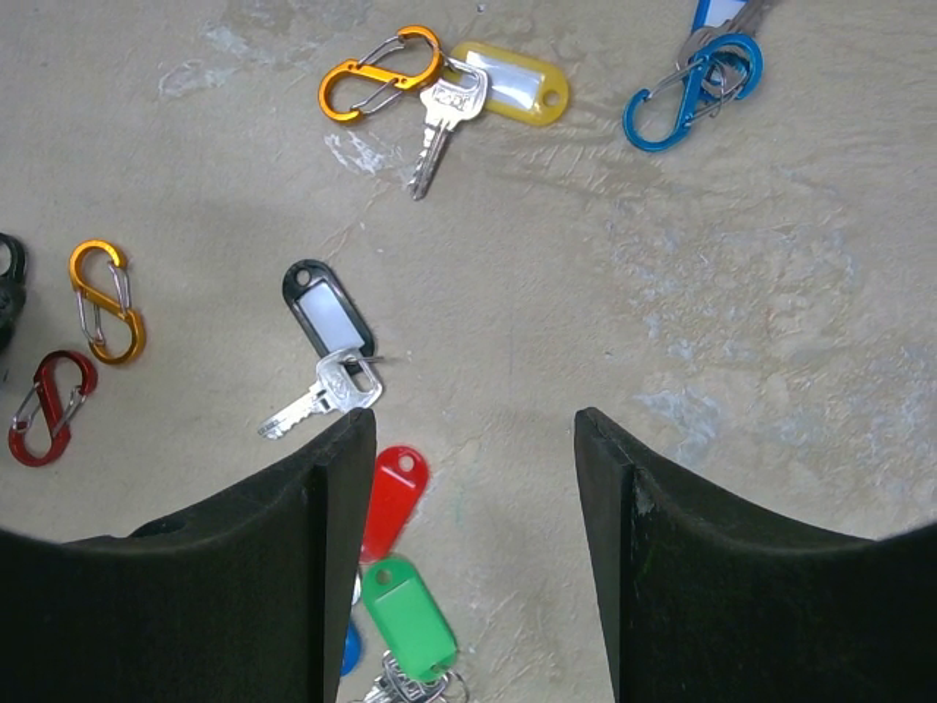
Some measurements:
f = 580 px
Give an estimate of the overall length of the green tag @ <417, 636>.
~4.9 cm
How wide is the green tag @ <417, 636>, so I know how far to open the claw?
~2.3 cm
